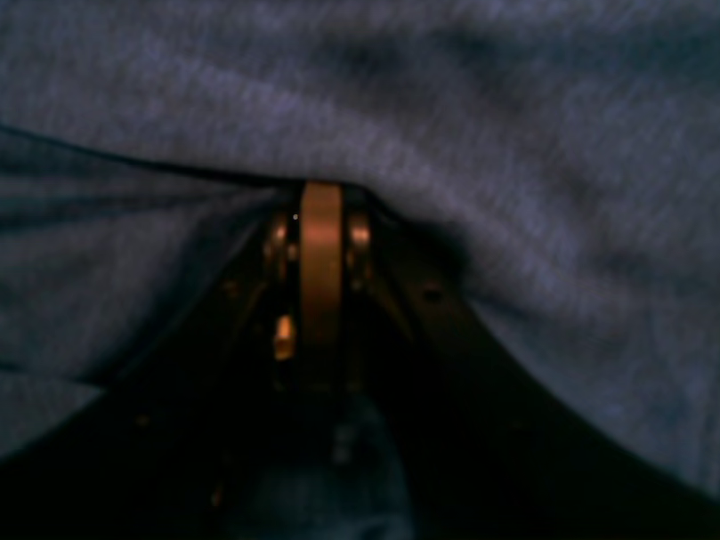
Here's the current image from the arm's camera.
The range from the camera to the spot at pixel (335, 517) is 11.8 centimetres.
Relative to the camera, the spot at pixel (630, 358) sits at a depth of 11.2 centimetres.
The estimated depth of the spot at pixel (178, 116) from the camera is 9.3 centimetres.
